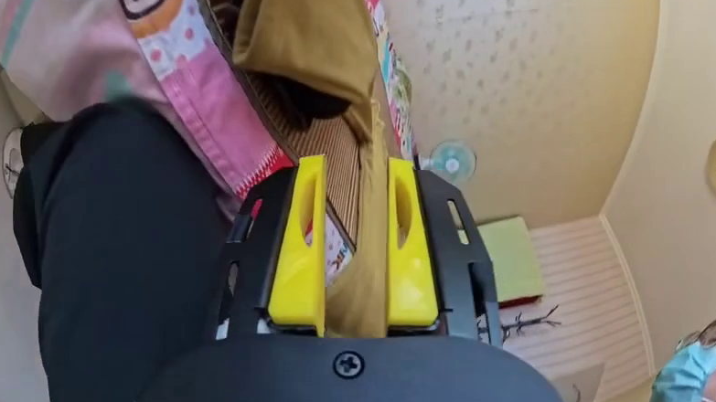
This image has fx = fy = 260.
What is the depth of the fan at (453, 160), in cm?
225.7
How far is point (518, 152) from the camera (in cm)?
231.6
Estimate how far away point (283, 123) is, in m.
0.336
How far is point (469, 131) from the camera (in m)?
2.270
